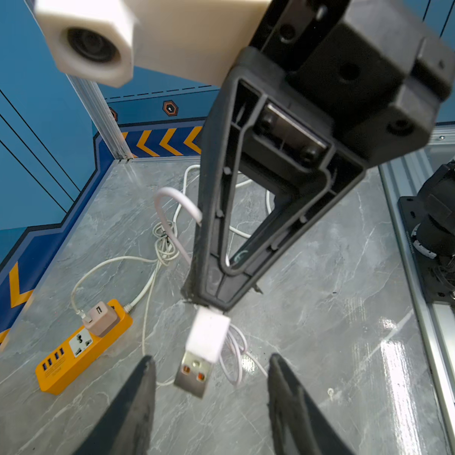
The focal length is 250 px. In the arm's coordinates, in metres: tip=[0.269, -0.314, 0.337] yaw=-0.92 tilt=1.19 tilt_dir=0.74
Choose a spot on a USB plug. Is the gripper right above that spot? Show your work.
USB plug: pixel (206, 334)
Spot straight below the gripper: (213, 367)
Gap right in the image ≈ -0.003 m
Gap up in the image ≈ 0.010 m
Image right, in the arm's axes = (cos(yaw), sin(yaw)) = (cos(-0.92), sin(-0.92)) = (0.606, -0.796)
Image up, in the arm's axes = (-sin(yaw), cos(yaw)) = (0.796, 0.606)
Move = gap right · image right + gap up · image up = -0.003 · (0.606, -0.796) + 0.010 · (0.796, 0.606) = (0.006, 0.008) m
Target = tip + move = (0.269, -0.314) + (0.006, 0.008) = (0.275, -0.306) m
Length of the move = √(0.006² + 0.008²) = 0.010 m
Lined up (within 0.02 m)? 0.010 < 0.02, so yes
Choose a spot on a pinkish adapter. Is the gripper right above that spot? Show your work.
Pinkish adapter: pixel (99, 317)
Spot straight below the gripper: (213, 367)
Gap right in the image ≈ -0.239 m
Gap up in the image ≈ 0.134 m
Image right, in the arm's axes = (cos(yaw), sin(yaw)) = (cos(-0.92), sin(-0.92)) = (0.606, -0.796)
Image up, in the arm's axes = (-sin(yaw), cos(yaw)) = (0.796, 0.606)
Move = gap right · image right + gap up · image up = -0.239 · (0.606, -0.796) + 0.134 · (0.796, 0.606) = (-0.038, 0.271) m
Target = tip + move = (0.269, -0.314) + (-0.038, 0.271) = (0.231, -0.043) m
Length of the move = √((-0.038)² + 0.271²) = 0.274 m
Lined up (within 0.02 m)? 0.274 ≥ 0.02, so no
